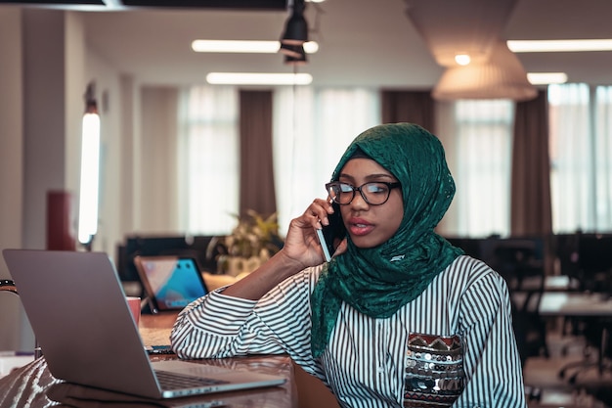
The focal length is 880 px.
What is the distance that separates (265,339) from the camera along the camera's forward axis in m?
1.92

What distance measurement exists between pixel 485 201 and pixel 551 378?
16.6ft

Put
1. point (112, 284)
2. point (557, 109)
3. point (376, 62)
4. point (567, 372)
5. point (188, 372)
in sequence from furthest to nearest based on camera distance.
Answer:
1. point (557, 109)
2. point (376, 62)
3. point (567, 372)
4. point (188, 372)
5. point (112, 284)

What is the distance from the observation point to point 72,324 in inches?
55.7

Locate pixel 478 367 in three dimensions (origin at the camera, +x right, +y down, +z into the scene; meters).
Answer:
(0.32, 0.30, 1.64)

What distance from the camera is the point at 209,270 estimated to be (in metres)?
6.77

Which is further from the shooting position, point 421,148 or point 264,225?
point 264,225

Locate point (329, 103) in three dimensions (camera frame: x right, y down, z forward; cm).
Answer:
(32, -136, 1185)

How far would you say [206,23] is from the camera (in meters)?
7.96

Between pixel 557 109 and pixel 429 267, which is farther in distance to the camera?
pixel 557 109

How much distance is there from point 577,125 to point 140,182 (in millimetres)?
5926

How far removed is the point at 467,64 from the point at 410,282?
472cm

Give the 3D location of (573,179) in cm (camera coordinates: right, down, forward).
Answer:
(357, -33, 1173)

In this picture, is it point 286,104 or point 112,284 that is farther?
point 286,104

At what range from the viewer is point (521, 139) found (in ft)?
38.7

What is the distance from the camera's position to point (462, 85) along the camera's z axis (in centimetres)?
623

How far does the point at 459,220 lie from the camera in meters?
12.0

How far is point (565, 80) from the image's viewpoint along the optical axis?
35.1ft

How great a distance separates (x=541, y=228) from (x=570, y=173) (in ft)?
2.75

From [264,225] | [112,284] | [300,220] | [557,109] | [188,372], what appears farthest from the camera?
[557,109]

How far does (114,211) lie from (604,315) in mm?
6483

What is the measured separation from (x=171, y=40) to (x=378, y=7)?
244 cm

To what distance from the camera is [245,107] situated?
11.8 meters
